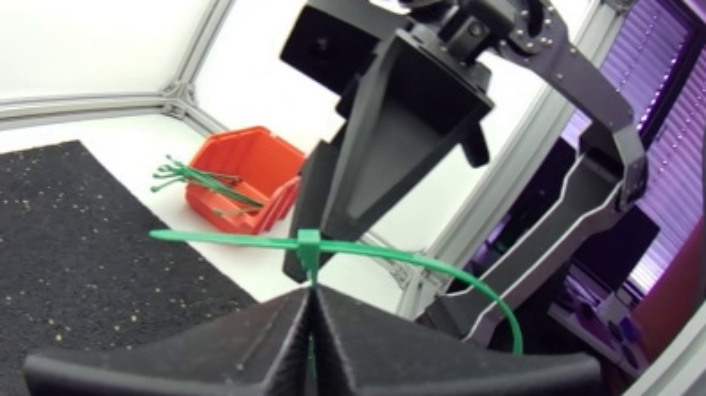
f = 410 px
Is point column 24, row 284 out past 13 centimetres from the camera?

yep

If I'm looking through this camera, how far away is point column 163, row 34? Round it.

77 centimetres.

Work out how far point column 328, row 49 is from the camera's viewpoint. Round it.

Roughly 20 centimetres from the viewpoint.

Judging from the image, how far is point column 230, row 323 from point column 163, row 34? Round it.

My estimate is 89 centimetres.

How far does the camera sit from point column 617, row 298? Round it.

167 centimetres or so.

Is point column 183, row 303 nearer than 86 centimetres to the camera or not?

yep

